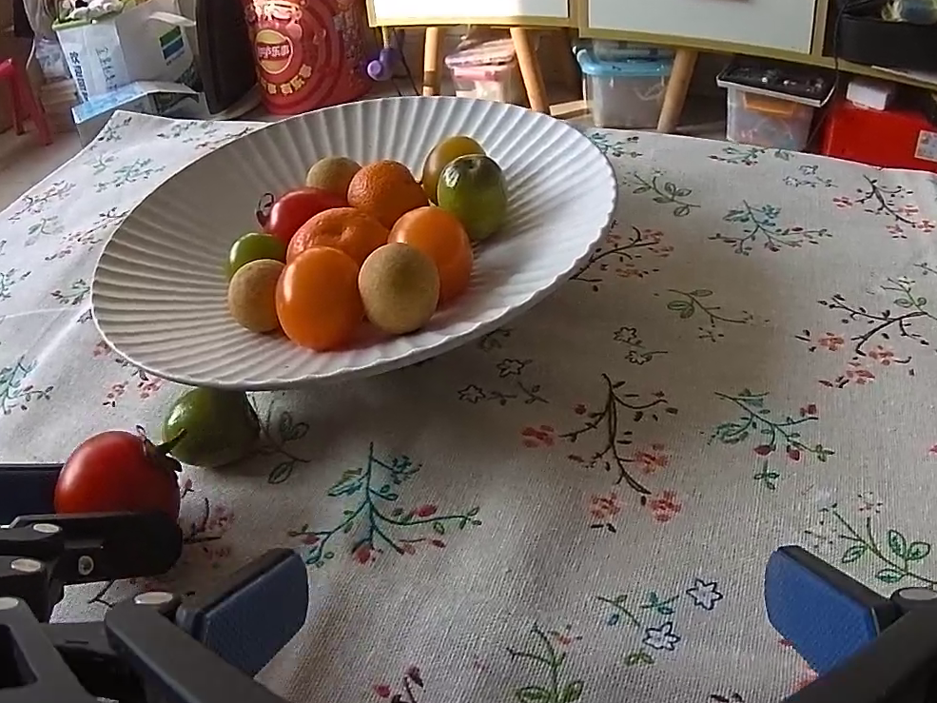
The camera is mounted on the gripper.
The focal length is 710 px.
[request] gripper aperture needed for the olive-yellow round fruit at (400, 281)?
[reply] 24 millimetres
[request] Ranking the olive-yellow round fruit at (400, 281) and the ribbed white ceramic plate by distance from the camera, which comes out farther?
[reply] the ribbed white ceramic plate
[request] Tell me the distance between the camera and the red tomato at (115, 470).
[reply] 175 millimetres
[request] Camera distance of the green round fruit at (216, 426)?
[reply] 212 millimetres
